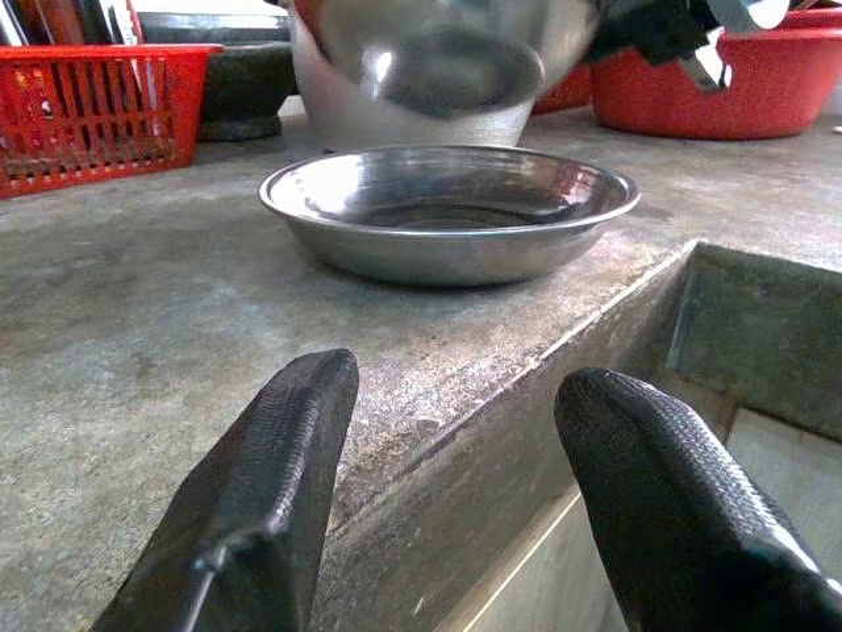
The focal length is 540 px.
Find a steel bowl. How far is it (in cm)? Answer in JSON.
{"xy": [425, 213], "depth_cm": 29.1}
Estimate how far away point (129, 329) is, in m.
0.182
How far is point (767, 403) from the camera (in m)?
0.263
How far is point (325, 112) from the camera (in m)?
0.409
